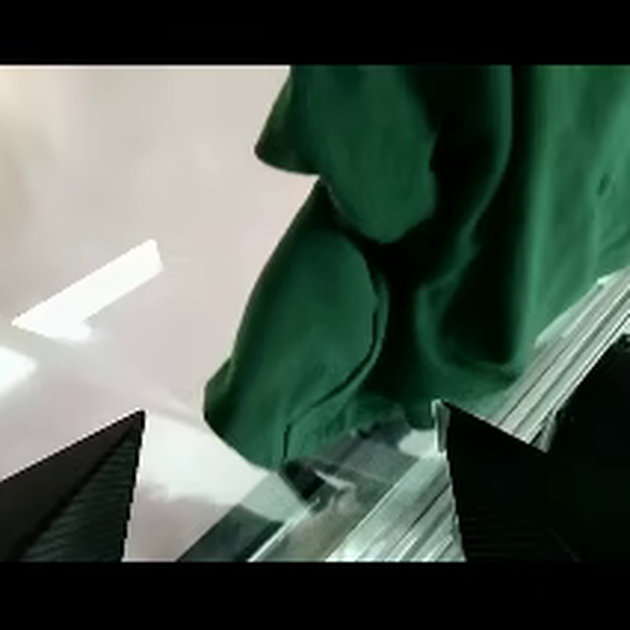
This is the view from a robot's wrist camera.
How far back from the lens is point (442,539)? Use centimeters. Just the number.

46.2

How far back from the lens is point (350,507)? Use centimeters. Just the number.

36.0

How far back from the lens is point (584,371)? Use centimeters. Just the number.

55.2

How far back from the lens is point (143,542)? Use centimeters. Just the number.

25.4

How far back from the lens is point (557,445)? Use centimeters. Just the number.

57.8

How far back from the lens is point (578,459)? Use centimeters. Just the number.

57.1

